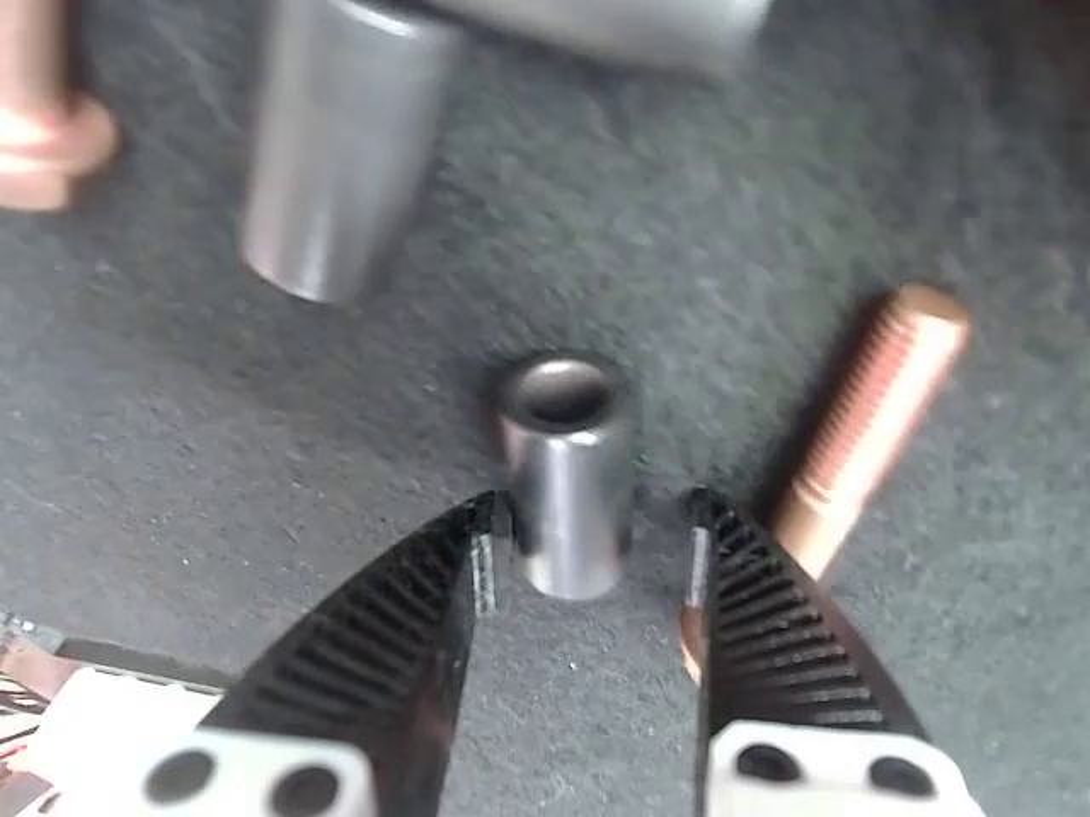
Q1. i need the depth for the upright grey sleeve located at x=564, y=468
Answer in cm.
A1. 11 cm.

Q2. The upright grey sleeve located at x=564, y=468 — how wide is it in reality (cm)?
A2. 2 cm.

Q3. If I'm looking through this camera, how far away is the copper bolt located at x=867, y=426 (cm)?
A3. 11 cm.

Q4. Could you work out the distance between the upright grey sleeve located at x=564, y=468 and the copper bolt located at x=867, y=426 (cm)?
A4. 4 cm.

